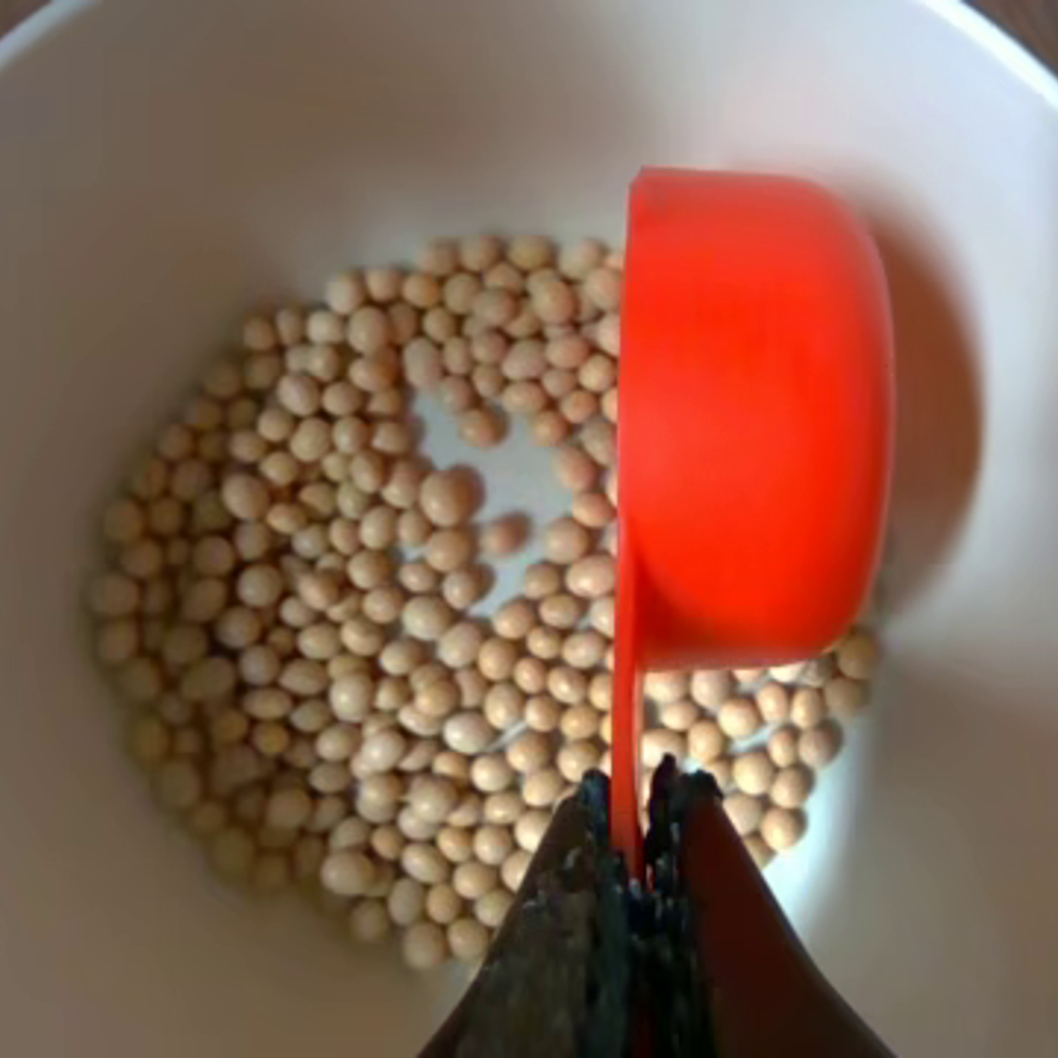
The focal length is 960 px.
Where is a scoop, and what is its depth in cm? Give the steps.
Location: (753, 324)
Edges: (622, 519), (880, 523)
Size in the image = sqrt((880 - 622)^2 + (523 - 519)^2) = 258 px
True size ≈ 3.0 cm
Distance from the camera = focal length * true size / size in the image = 960 * 3.0 / 258 = 11.2 cm
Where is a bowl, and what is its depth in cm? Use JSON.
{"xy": [180, 151], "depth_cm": 12.1}
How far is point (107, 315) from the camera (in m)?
0.13
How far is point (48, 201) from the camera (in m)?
0.11
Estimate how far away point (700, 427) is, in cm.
10.2
